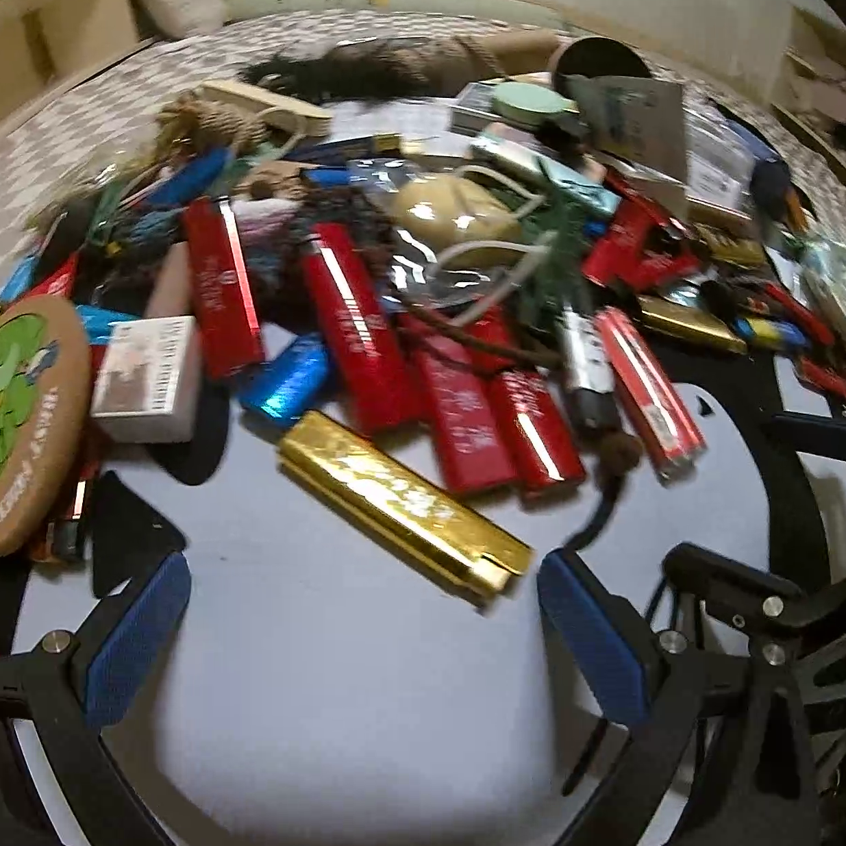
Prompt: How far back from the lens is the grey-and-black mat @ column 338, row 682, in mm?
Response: Approximately 97 mm

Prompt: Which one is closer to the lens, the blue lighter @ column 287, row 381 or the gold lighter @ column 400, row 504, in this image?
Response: The gold lighter

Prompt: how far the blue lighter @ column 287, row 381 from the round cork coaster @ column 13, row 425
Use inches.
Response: Approximately 3.7 in

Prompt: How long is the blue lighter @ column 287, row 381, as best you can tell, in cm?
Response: Approximately 3.4 cm

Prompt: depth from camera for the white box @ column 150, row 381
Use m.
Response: Approximately 0.119 m

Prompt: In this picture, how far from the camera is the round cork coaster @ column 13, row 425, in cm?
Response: Approximately 10.1 cm

